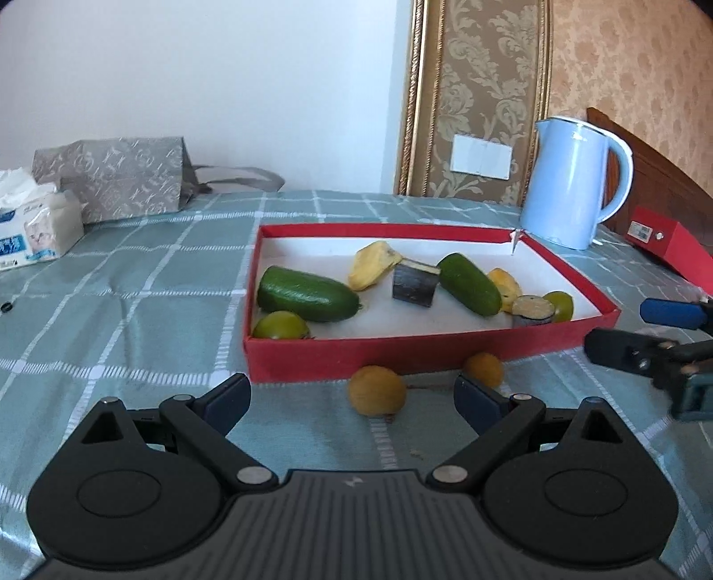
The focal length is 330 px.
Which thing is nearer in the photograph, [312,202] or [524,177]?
[312,202]

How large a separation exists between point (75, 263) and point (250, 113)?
0.526 metres

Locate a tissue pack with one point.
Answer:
(35, 227)

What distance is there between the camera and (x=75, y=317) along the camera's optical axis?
0.211m

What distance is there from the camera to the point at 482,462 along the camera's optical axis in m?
0.063

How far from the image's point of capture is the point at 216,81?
1.945 feet

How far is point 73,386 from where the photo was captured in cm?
15.3

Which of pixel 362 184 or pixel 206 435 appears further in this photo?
pixel 362 184

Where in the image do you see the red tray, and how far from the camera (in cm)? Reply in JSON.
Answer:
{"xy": [401, 352], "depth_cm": 18.8}

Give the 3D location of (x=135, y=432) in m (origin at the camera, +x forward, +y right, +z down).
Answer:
(0.067, -0.055, 0.034)

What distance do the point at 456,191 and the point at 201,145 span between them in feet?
2.008

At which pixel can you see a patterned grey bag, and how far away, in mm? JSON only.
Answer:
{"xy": [116, 178], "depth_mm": 387}

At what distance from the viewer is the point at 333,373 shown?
0.189m

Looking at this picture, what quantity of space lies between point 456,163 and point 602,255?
392 millimetres

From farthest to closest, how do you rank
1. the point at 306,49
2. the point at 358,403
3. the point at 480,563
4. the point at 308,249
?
the point at 306,49, the point at 308,249, the point at 358,403, the point at 480,563

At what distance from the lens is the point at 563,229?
0.494 meters

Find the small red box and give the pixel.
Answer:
(669, 246)

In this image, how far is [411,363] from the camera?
0.196 metres

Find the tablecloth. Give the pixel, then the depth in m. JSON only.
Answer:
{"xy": [133, 312], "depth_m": 0.231}

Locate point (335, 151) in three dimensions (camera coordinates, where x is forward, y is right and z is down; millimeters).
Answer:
(735, -41, -342)

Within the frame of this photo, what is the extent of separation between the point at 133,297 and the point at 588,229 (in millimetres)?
683

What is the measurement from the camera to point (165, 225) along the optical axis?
0.402 m
